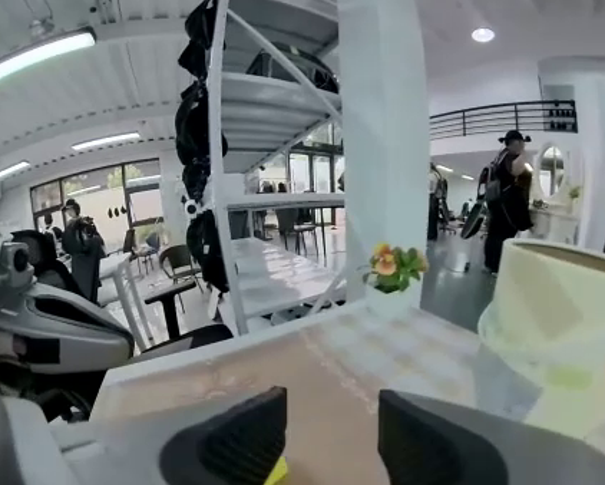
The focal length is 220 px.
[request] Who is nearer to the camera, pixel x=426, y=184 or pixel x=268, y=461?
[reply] pixel x=268, y=461
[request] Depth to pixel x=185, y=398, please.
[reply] approx. 22.2cm
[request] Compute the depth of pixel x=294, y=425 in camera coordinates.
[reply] approx. 17.8cm
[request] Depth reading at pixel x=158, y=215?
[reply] approx. 440.9cm
